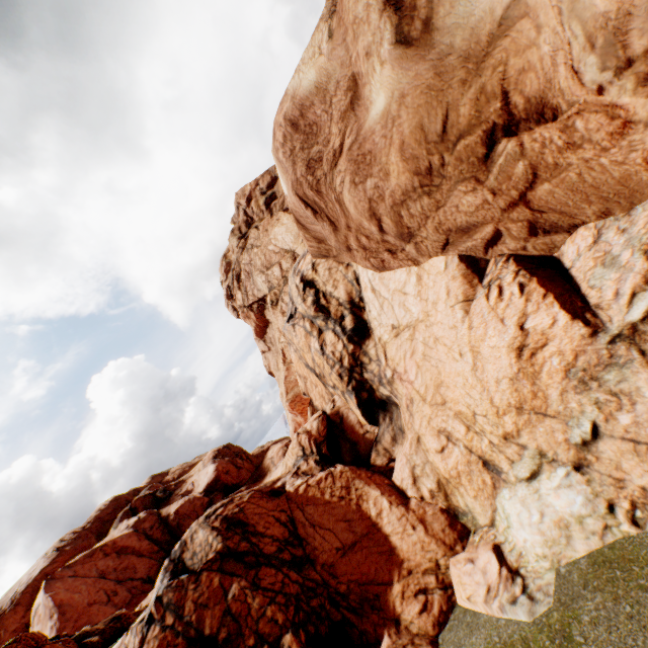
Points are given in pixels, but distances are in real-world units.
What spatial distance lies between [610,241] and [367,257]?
23.4 ft

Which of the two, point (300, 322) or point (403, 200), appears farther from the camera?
point (300, 322)

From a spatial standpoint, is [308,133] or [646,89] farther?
[308,133]

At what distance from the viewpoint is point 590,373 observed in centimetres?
586

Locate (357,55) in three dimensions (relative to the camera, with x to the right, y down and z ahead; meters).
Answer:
(0.90, -7.14, 8.61)

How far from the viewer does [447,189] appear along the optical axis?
804 cm

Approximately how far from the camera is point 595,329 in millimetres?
5871

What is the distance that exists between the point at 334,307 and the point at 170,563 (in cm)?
1070

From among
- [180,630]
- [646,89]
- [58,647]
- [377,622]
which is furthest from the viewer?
[58,647]

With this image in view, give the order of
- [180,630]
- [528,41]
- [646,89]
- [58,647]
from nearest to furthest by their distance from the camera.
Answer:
[646,89] → [528,41] → [180,630] → [58,647]

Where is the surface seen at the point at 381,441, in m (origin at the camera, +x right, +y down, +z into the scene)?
(2.20, 4.54, 12.48)

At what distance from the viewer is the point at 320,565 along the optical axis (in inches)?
352

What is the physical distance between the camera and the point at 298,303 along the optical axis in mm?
16172

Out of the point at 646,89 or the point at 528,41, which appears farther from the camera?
the point at 528,41

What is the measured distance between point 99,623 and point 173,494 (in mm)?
44968

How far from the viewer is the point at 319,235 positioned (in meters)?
14.3

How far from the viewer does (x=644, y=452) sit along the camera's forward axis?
17.4 feet

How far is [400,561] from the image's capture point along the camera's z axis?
8.13 metres

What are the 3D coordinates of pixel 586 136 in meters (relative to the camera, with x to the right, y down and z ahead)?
(4.56, -3.26, 5.62)

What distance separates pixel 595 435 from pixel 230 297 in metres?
36.4

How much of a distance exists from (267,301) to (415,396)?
73.3 feet

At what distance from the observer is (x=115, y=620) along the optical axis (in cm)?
1160

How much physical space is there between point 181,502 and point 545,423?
50959 millimetres
